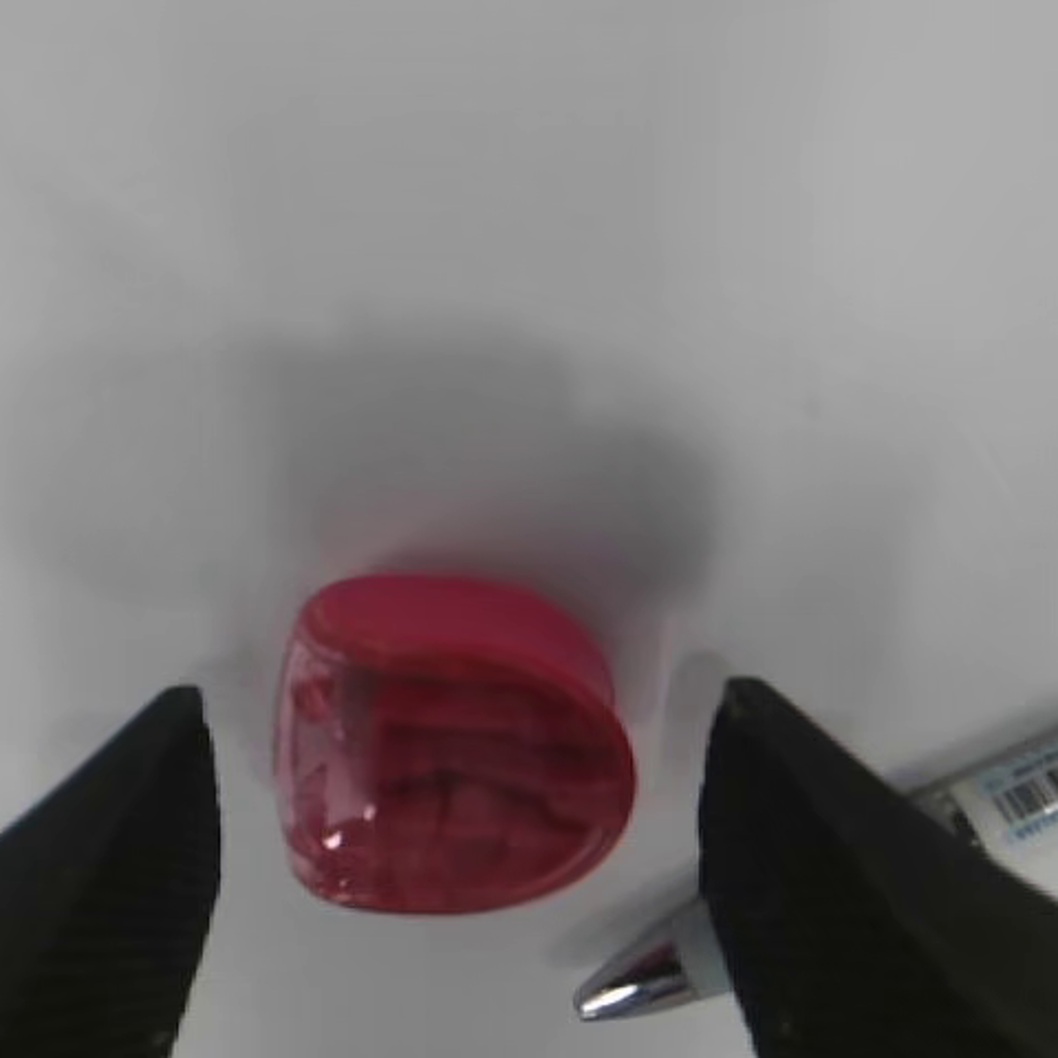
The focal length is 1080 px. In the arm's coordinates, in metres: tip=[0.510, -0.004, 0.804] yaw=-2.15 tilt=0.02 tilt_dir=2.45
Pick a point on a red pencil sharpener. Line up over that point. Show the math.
Red pencil sharpener: at (450, 741)
Spot straight below the gripper: (455, 714)
Error right in the picture ≈ -0.001 m
Error up in the picture ≈ -0.003 m
Picture right, in the arm's axes = (cos(yaw), sin(yaw)) = (cos(-2.15), sin(-2.15)) = (-0.547, -0.837)
Picture up, in the arm's axes = (-sin(yaw), cos(yaw)) = (0.837, -0.547)
Move = error right × picture right + error up × picture up = -0.001 × (-0.547, -0.837) + (-0.003) × (0.837, -0.547) = (-0.002, 0.002) m
Target = tip + move = (0.510, -0.004) + (-0.002, 0.002) = (0.508, -0.002) m
Length of the move = √((-0.002)² + 0.002²) = 0.003 m
Lined up to begin with (within 0.02 m)? 0.003 < 0.02, so yes
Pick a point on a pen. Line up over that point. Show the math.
Pen: at (638, 975)
Spot straight below the gripper: (455, 714)
Error right in the picture ≈ 0.024 m
Error up in the picture ≈ -0.044 m
Picture right, in the arm's axes = (cos(yaw), sin(yaw)) = (cos(-2.15), sin(-2.15)) = (-0.547, -0.837)
Picture up, in the arm's axes = (-sin(yaw), cos(yaw)) = (0.837, -0.547)
Move = error right × picture right + error up × picture up = 0.024 × (-0.547, -0.837) + (-0.044) × (0.837, -0.547) = (-0.050, 0.004) m
Target = tip + move = (0.510, -0.004) + (-0.050, 0.004) = (0.460, 0.000) m
Length of the move = √((-0.050)² + 0.004²) = 0.050 m
Lined up to begin with (within 0.02 m)? 0.050 ≥ 0.02, so no
